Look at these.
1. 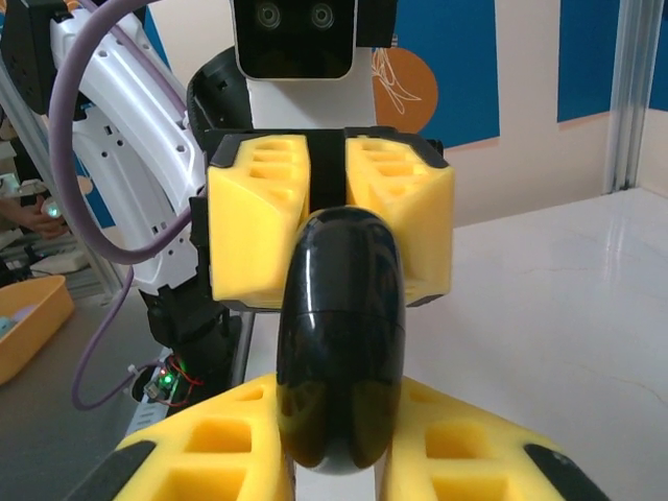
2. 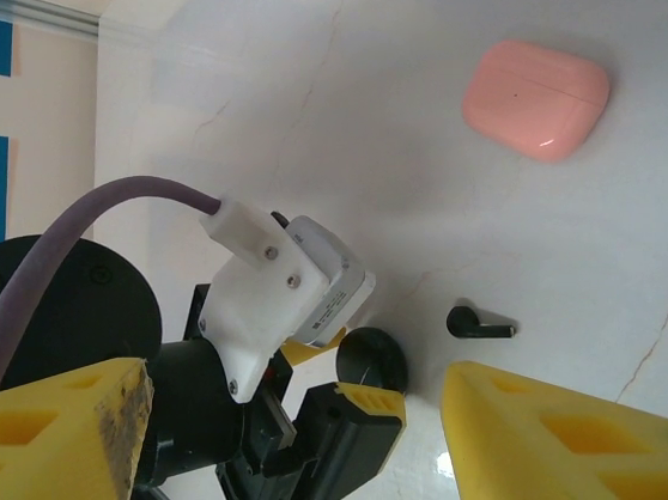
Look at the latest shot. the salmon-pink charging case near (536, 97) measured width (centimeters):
5.8
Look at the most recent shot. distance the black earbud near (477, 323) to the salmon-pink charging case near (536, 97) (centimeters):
11.1
